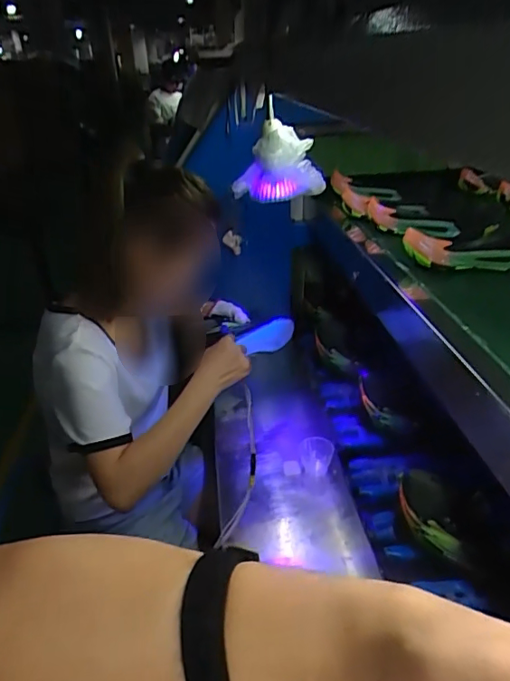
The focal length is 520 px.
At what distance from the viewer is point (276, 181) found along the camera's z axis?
0.738 metres

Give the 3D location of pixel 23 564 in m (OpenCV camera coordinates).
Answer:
(-0.125, 0.122, 0.280)

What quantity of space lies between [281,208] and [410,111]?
1.018 ft

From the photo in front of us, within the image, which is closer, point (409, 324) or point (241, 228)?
point (409, 324)

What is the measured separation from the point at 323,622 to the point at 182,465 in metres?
0.866

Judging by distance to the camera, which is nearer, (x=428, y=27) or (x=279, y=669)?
(x=279, y=669)

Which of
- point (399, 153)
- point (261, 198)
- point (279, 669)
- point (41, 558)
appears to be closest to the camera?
point (279, 669)

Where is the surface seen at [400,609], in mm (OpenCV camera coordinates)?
(61, 112, 215)

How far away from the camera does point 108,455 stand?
76.9cm

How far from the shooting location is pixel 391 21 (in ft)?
2.369

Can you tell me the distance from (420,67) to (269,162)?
1.083 feet

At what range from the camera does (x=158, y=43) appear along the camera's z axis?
192.3 cm

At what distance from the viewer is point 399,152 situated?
3.423ft

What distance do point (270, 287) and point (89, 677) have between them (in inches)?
43.05

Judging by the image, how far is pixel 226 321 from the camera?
39.50 inches

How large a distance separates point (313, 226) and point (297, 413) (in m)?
0.435

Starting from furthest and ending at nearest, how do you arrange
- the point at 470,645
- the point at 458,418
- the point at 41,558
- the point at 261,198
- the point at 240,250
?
the point at 240,250 > the point at 458,418 > the point at 261,198 > the point at 41,558 > the point at 470,645

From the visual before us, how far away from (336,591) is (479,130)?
106.7 centimetres

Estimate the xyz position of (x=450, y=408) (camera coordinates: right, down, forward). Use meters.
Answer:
(0.361, 0.126, 0.951)

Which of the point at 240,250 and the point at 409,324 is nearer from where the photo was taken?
the point at 409,324

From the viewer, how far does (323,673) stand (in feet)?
0.739

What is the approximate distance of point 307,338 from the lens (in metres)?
1.320

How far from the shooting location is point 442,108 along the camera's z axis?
3.162 feet
